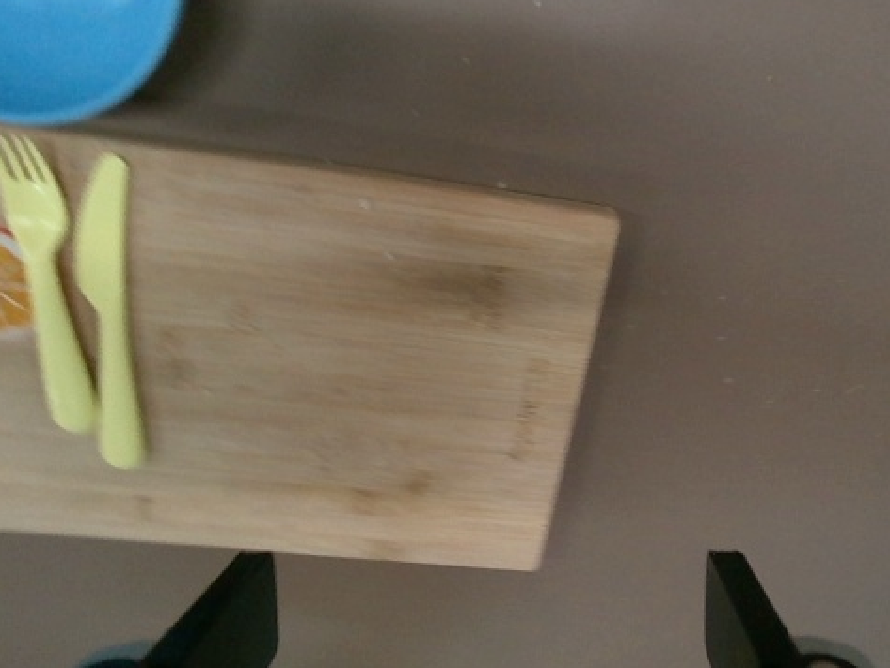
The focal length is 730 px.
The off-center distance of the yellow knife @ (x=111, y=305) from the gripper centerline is 198 mm left.
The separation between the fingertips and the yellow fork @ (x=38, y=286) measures 294 mm.
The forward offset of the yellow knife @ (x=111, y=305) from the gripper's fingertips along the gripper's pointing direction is 192 mm.
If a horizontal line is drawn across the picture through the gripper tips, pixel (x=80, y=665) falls below it.
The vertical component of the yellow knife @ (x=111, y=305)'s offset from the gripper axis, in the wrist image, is 39 mm up.
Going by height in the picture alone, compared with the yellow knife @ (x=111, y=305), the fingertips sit lower.
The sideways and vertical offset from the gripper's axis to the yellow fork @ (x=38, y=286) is 226 mm left and 49 mm up.
